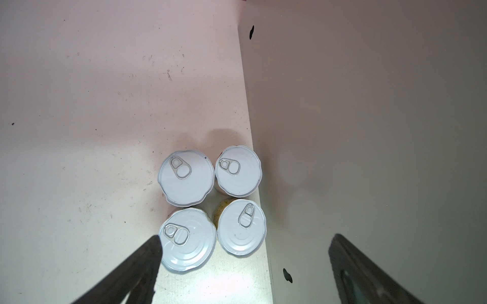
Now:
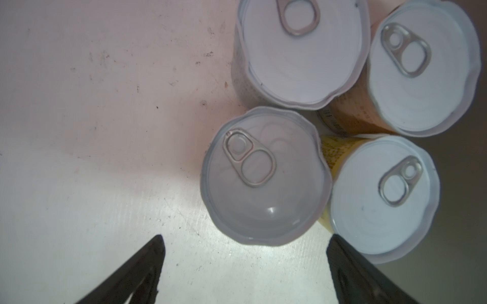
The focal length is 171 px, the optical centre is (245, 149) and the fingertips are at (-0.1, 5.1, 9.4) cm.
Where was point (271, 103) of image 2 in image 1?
[180, 208]
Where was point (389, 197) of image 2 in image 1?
[244, 224]
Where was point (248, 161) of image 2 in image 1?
[176, 234]
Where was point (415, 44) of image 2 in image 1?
[233, 162]
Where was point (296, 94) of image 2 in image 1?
[190, 199]
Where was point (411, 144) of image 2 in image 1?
[245, 199]
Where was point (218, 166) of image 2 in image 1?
[163, 243]
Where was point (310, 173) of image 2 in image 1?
[205, 229]
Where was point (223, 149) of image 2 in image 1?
[164, 234]
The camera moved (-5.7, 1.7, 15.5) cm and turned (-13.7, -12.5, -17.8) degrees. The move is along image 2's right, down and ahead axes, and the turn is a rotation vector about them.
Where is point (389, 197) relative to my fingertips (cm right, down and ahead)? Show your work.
In image 1: (244, 224)
Lens distortion: small
With the camera's turn undone = (244, 224) rotated by (13.7, 12.5, 17.8) degrees = (265, 182)
Shift in x = 265 - 389 = -124 px
Pixels from centre = 265 - 245 = 20 px
Depth = (focal length · move right - pixels from centre · move ahead) / shift = (171 · (-5.7) - 20 · 15.5) / (-124) = (-974.7 - 310) / (-124) = -1284.7 / (-124) = 10.4 cm
Right of the camera ≈ 8.8 cm
Down from the camera ≈ 2.7 cm
Offset = (right, down, depth) - fingertips = (8.8, 2.7, 10.4) - (-0.1, 5.1, 9.4) = (8.9, -2.4, 1.0) cm
Would closing now pinch that exact spot? no
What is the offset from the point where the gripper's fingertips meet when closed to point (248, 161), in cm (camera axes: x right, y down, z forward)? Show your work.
In image 1: (176, 234)
Lens distortion: small
With the camera's turn undone = (176, 234) rotated by (13.7, 12.5, 17.8) degrees = (206, 168)
Shift in x = 206 - 248 = -42 px
Pixels from centre = 206 - 245 = -39 px
Depth = (focal length · move right - pixels from centre · move ahead) / shift = (171 · (-5.7) - (-39) · 15.5) / (-42) = (-974.7 - (-604.5)) / (-42) = -370.2 / (-42) = 8.8 cm
Right of the camera = (x - centre x) · depth / focal length = (248 - 245) · 8.8 / 171 = 0.2 cm
Down from the camera = (y - centre y) · depth / focal length = (161 - 149) · 8.8 / 171 = 0.6 cm
Offset = (right, down, depth) - fingertips = (0.2, 0.6, 8.8) - (-0.1, 5.1, 9.4) = (0.3, -4.5, -0.6) cm
Would closing now pinch that exact spot? no
